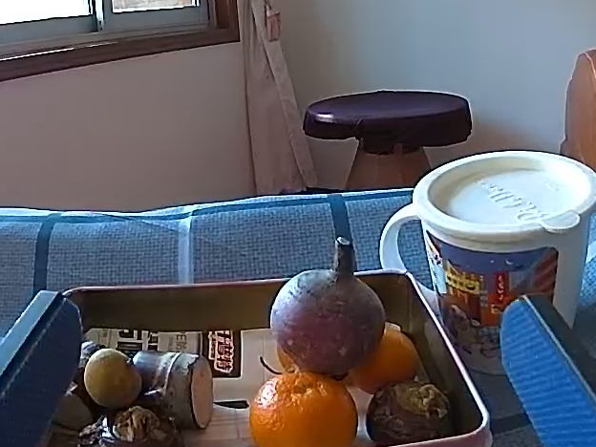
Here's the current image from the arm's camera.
### Hey, quick question: would the purple fruit at <327, 313> be narrow enough for the gripper if the fingers open to 6 cm? Return JSON.
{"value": true}

### Which way, up or down in the image, would the purple fruit at <327, 313> have to slide to end up at the mug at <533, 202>? Return JSON.
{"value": "up"}

### Given that the mug won't move, must the purple fruit at <327, 313> go left or right to reach it? Return JSON.
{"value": "right"}

